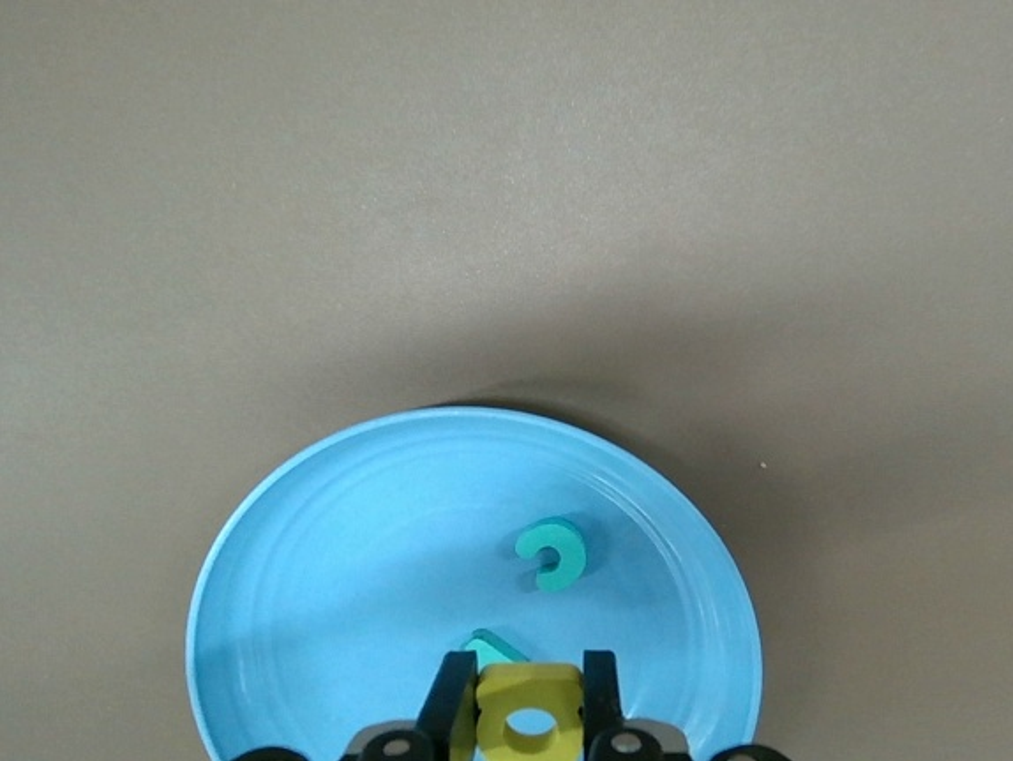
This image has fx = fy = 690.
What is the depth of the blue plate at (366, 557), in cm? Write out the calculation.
Physical size ≈ 17.9 cm
Edge pixels: (194, 592), (739, 579)
Size in pixels = sqrt((739 - 194)^2 + (592 - 579)^2) = 545 px
Distance from the camera = focal length * physical size / size in pixels = 690 * 17.9 / 545 = 22.7 cm
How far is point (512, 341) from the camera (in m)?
0.230
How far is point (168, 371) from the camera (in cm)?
23.3
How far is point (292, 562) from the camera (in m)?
0.240
